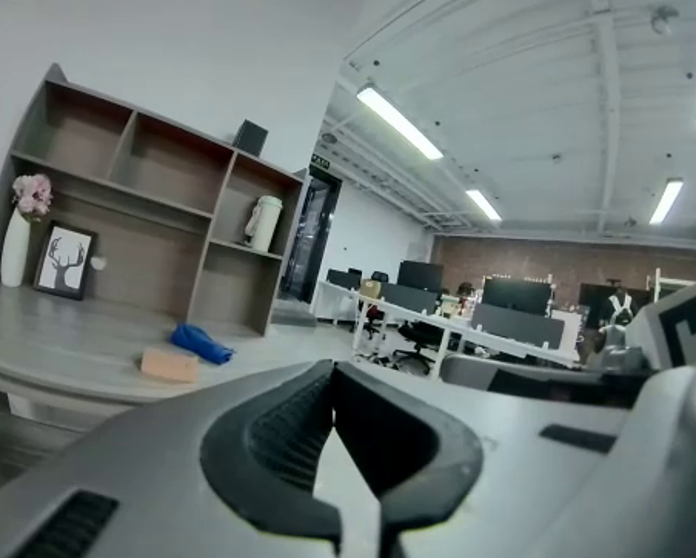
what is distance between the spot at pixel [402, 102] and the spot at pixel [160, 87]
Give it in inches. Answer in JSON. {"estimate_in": 93.2}
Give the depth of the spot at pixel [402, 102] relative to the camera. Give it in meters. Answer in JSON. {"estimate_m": 2.045}
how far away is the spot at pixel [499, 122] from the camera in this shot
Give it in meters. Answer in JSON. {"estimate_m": 1.941}
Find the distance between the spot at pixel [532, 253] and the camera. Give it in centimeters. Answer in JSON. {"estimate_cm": 404.0}
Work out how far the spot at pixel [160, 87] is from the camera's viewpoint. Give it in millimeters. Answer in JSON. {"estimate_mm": 456}
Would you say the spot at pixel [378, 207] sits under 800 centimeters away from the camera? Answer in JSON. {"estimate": true}
